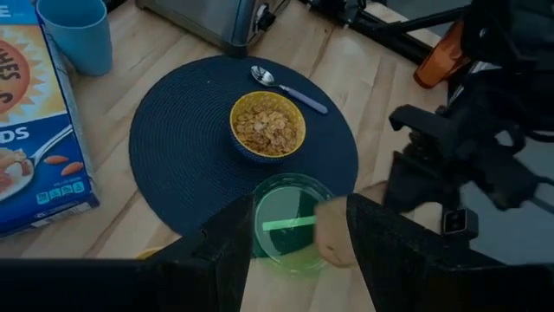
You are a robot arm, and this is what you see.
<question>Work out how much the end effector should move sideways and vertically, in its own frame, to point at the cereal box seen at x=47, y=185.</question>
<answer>left: 10.8in, down: 3.2in</answer>
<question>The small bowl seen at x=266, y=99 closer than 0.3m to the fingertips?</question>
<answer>nope</answer>
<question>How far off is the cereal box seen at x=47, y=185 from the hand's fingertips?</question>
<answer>approximately 13.4in</answer>
